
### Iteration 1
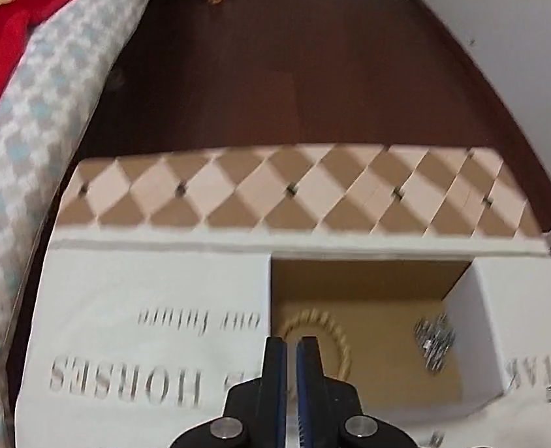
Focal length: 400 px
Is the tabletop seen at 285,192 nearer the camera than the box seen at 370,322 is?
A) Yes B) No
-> B

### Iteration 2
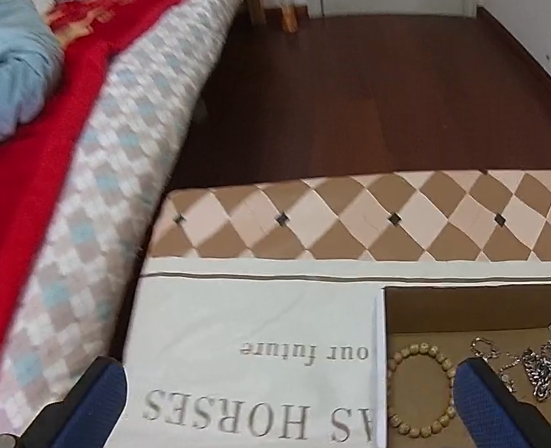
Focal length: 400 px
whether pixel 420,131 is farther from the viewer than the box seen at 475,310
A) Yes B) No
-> A
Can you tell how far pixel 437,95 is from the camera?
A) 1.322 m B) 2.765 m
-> A
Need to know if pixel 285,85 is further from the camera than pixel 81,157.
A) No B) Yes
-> B
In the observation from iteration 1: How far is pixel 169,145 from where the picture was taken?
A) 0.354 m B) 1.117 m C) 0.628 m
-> B
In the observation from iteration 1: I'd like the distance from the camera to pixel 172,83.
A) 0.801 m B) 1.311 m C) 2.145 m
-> B
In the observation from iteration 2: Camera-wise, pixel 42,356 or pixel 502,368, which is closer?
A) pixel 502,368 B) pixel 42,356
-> A
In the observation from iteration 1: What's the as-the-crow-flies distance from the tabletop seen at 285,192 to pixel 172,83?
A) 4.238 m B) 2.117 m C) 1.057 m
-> C
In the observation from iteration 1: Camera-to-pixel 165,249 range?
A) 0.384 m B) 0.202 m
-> A
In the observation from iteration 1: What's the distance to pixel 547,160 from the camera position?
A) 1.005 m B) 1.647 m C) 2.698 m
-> A
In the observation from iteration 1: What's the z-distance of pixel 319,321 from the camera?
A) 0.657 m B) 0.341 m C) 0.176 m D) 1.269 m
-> B
